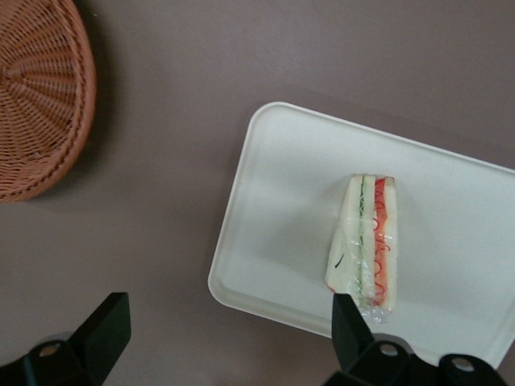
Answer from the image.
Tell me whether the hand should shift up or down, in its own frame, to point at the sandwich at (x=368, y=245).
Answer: Down.
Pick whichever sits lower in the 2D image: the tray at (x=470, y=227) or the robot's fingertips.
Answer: The robot's fingertips.
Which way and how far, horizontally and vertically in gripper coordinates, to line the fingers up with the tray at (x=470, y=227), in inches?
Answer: Right: 10.0 inches / down: 1.2 inches.
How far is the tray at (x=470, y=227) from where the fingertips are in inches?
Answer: 13.4 inches.
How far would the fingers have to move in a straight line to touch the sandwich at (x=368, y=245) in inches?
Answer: 8.6 inches.
